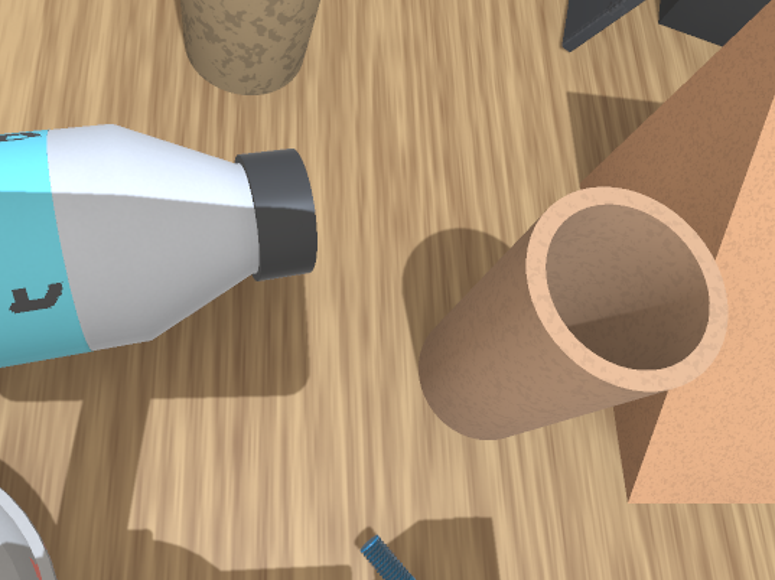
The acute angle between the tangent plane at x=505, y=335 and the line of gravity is 1 deg.
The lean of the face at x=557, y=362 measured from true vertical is 1 deg.
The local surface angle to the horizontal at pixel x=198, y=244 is 44 deg.
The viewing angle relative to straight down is 26 deg.
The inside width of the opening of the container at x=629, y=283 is 3 cm.
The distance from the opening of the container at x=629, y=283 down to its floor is 6 cm.
